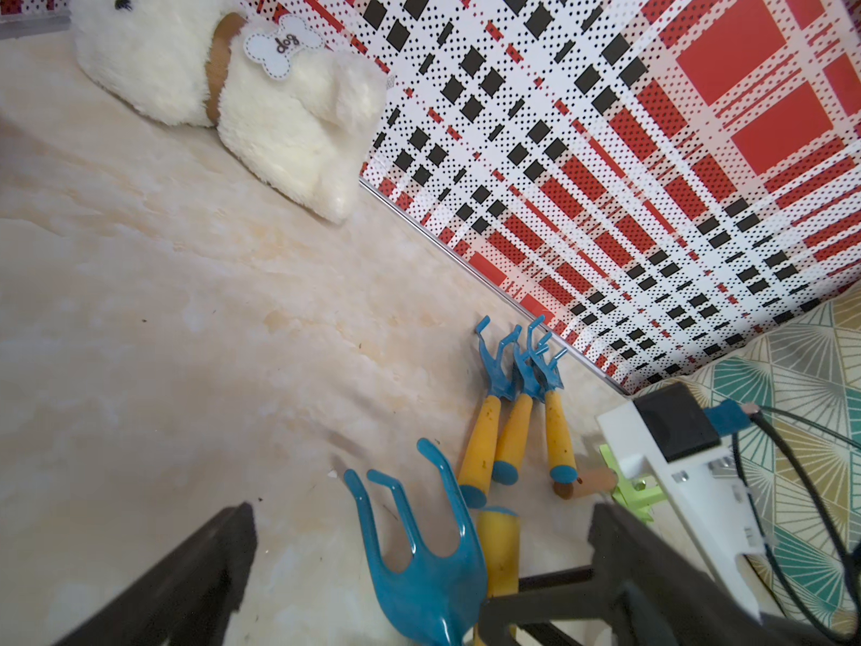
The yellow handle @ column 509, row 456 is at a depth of 32.0 cm.
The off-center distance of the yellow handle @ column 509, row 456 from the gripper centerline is 7.9 cm right.
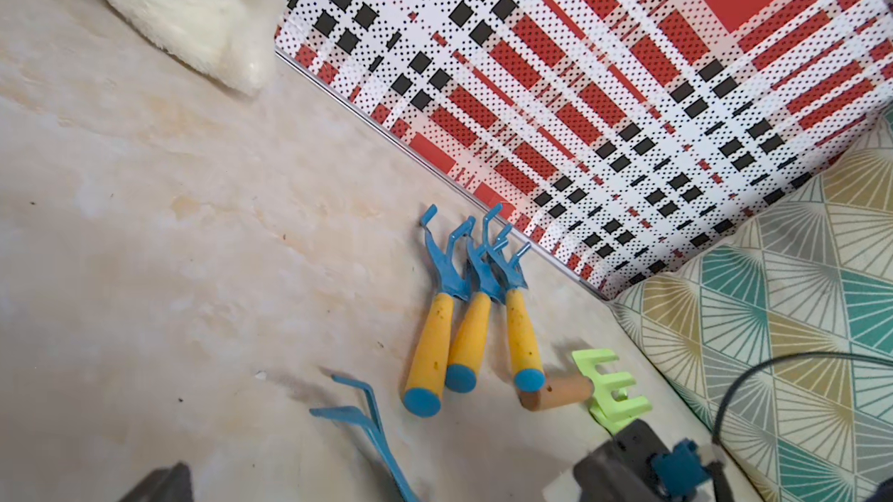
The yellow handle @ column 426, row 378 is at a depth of 31.9 cm.
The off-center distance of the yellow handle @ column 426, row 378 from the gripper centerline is 2.9 cm right.
